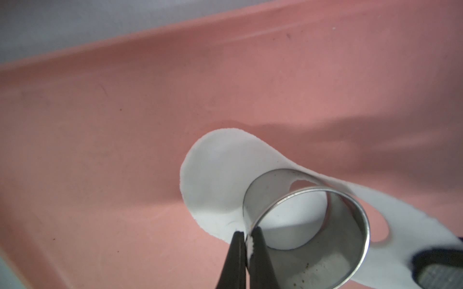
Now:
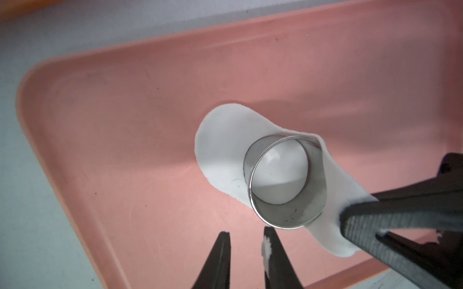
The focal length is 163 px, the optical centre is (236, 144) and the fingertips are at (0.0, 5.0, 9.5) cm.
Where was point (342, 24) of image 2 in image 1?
[387, 10]
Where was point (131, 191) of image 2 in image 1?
[98, 236]
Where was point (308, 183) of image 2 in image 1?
[325, 227]
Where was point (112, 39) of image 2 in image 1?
[50, 42]
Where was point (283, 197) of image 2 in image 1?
[292, 242]
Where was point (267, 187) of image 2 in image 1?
[272, 229]
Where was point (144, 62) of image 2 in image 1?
[98, 73]
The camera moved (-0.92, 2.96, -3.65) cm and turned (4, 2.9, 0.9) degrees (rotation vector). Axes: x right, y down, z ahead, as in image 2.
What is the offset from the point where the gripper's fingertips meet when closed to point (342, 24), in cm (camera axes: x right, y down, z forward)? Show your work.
In image 1: (387, 10)
Lens distortion: small
Corrected for the turn = (387, 10) rotated by (-4, -2.9, -0.9) degrees = (363, 31)
Disparity in x = 363 - 342 = 21 px
Pixels from centre = 363 - 236 = 127 px
Depth = (focal length × move right - pixels from centre × move ahead) / disparity = (163 × (-0.92) - 127 × (-3.65)) / 21 = (-149.96 - (-463.55)) / 21 = 313.59 / 21 = 14.9 cm
Right of the camera ≈ 9.7 cm
Down from the camera ≈ -10.3 cm
Offset = (right, down, depth) - fingertips = (9.7, -10.3, 14.9) - (0.0, 5.0, 9.5) = (9.7, -15.3, 5.4) cm
Between the fingers? no
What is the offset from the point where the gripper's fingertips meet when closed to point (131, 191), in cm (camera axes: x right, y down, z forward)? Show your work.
In image 1: (98, 236)
Lens distortion: small
Corrected for the turn = (98, 236) rotated by (-4, -2.9, -0.9) degrees = (78, 259)
Disparity in y = 259 - 191 = 68 px
Pixels from centre = 259 - 144 = 115 px
Depth = (focal length × move down - pixels from centre × move ahead) / disparity = (163 × 2.96 - 115 × (-3.65)) / 68 = (482.48 - (-419.75)) / 68 = 902.23 / 68 = 13.3 cm
Right of the camera ≈ -8.6 cm
Down from the camera ≈ 3.6 cm
Offset = (right, down, depth) - fingertips = (-8.6, 3.6, 13.3) - (0.0, 5.0, 9.5) = (-8.6, -1.4, 3.8) cm
Between the fingers? no
